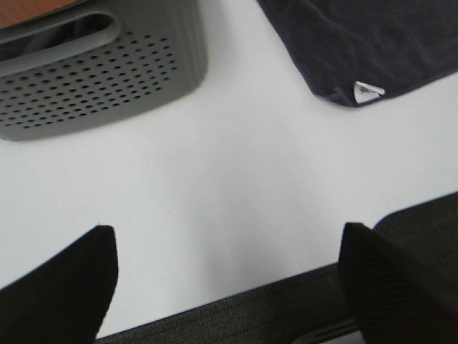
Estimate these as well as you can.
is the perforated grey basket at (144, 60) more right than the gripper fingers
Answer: No
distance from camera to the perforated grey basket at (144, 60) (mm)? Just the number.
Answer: 278
